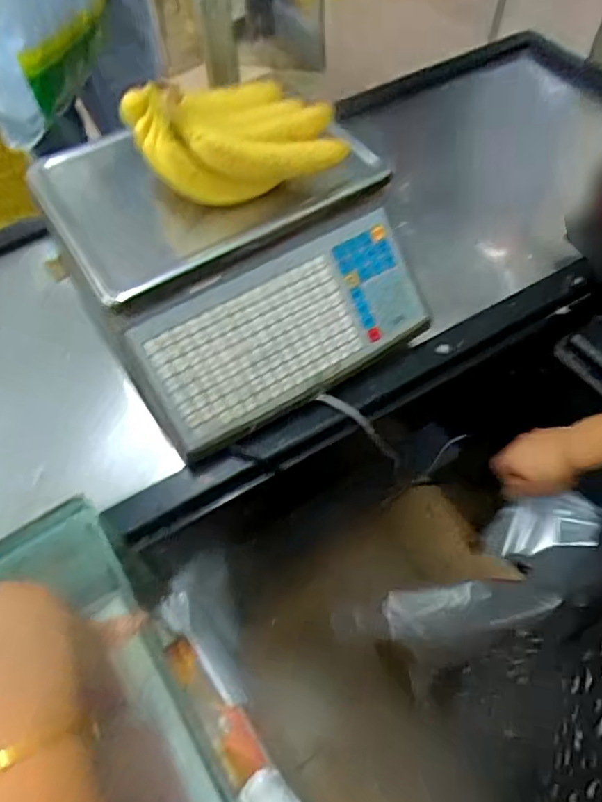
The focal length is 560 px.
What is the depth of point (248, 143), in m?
0.50
